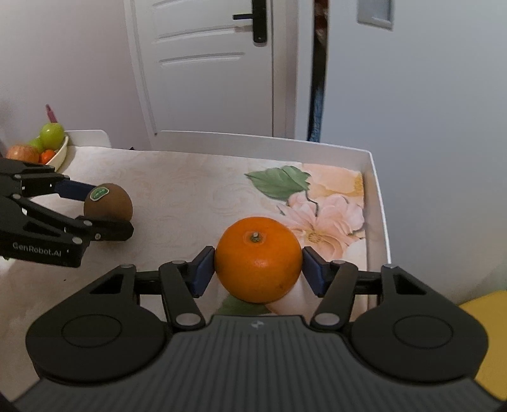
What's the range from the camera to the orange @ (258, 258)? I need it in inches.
4.6
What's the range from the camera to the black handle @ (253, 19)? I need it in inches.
32.6
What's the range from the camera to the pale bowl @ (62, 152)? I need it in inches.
11.9
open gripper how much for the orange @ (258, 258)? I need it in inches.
1.9
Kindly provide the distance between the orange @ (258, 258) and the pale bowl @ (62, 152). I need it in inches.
15.8
